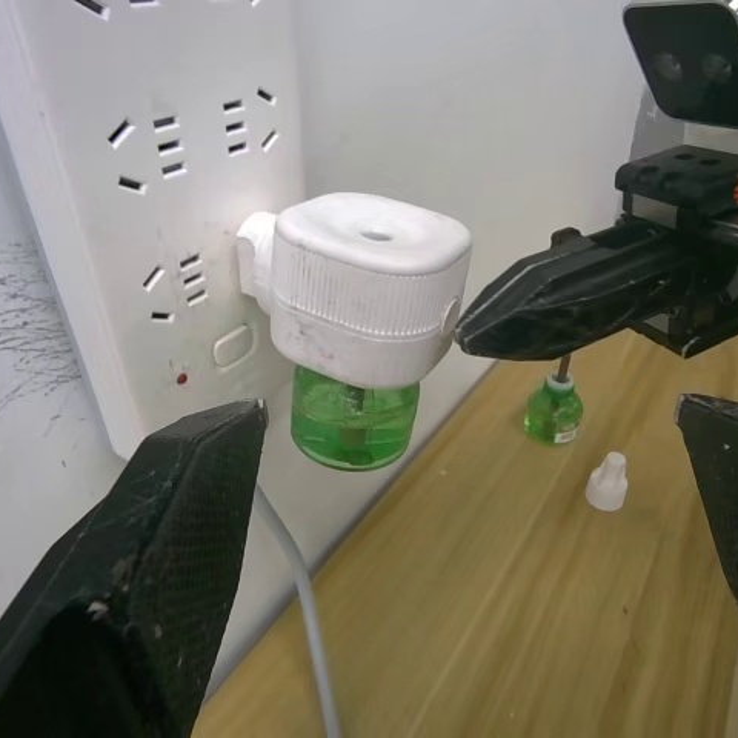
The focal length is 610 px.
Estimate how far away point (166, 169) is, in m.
0.16
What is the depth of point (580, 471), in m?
0.46
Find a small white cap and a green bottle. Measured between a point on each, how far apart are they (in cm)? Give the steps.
Small white cap: at (608, 480), depth: about 42.6 cm
Green bottle: at (352, 429), depth: about 19.4 cm
Offset across the image: about 16.2 cm
Depth offset = 42.6 - 19.4 = 23.2 cm
Total distance = sqrt(offset across the image^2 + depth offset^2) = sqrt(16.2^2 + 23.2^2) = 28.3 cm
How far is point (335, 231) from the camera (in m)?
0.17
